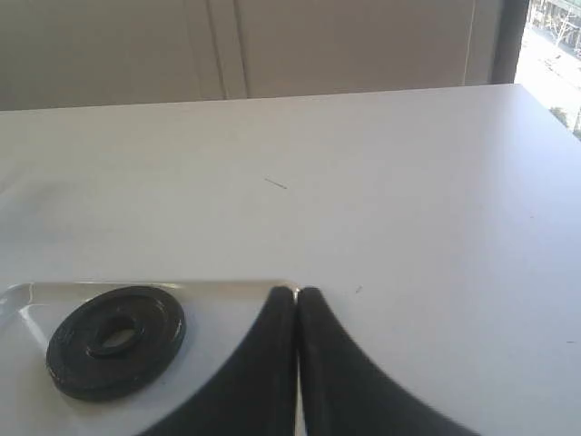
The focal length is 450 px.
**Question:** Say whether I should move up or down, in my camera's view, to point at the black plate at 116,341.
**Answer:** As shown by the wrist cam, the gripper reaches the black plate at 116,341 in aim by moving down.

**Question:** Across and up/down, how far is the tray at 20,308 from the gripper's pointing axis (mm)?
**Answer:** To center the tray at 20,308 on the tool axis, the gripper moves 210 millimetres to the left and 131 millimetres down.

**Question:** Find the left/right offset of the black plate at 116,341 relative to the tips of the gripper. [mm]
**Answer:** Laterally, the black plate at 116,341 lies away from the gripper tips by 124 millimetres to the left.

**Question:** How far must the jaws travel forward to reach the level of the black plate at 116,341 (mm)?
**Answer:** The black plate at 116,341 lies ahead of the gripper tips, along the gripper axis, by 169 millimetres.

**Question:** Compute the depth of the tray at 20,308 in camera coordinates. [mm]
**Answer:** From the viewpoint of this photo, the tray at 20,308 is 353 millimetres away.

